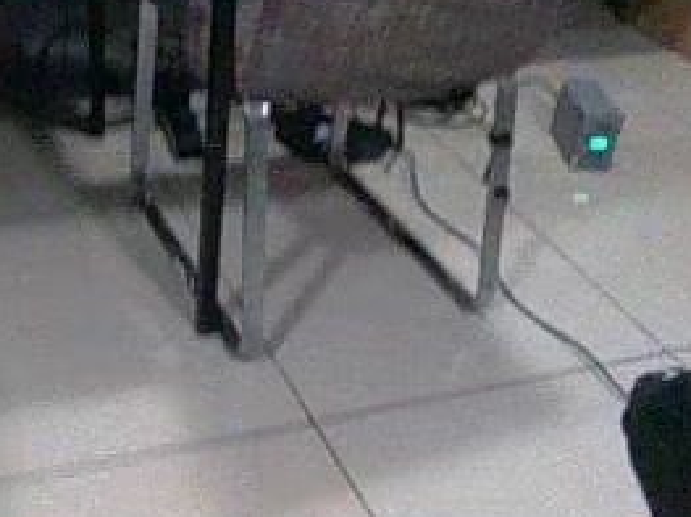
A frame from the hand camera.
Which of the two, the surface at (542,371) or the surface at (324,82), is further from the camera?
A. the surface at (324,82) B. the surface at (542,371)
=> B.
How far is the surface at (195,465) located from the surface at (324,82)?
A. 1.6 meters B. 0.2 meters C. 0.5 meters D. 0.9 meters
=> C.
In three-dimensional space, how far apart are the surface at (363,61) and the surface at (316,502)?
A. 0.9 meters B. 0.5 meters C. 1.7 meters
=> B.
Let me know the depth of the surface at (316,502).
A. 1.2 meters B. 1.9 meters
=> A.
